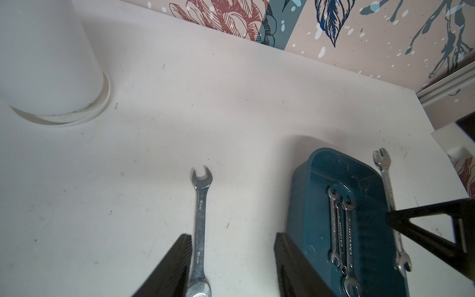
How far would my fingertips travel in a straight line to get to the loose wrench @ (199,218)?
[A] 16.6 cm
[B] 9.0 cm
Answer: A
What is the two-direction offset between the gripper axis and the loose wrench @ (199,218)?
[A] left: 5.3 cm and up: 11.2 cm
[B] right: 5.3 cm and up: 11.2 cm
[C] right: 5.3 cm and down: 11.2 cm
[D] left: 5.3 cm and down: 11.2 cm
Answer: D
